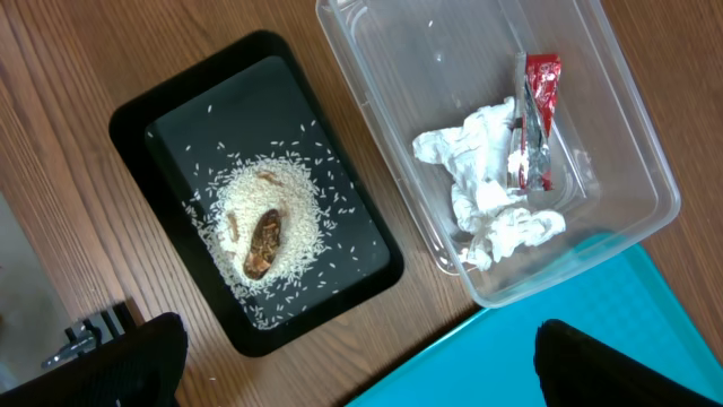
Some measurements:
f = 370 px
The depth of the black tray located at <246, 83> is 0.368 m.
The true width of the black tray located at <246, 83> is 0.190 m.
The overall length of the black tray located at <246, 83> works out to 0.281 m.
